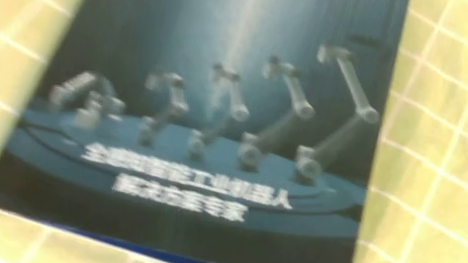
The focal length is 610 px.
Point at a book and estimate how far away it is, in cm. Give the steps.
Position in the image: (197, 129)
Edge pixels: (53, 53), (380, 124)
Size in pixels = √((380 - 53)² + (124 - 53)²) = 335 px
True size ≈ 21.8 cm
Distance = focal length × true size / size in pixels = 610 × 21.8 / 335 = 39.7 cm
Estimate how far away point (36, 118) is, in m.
0.372
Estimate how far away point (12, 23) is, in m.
0.398
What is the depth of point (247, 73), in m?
0.418
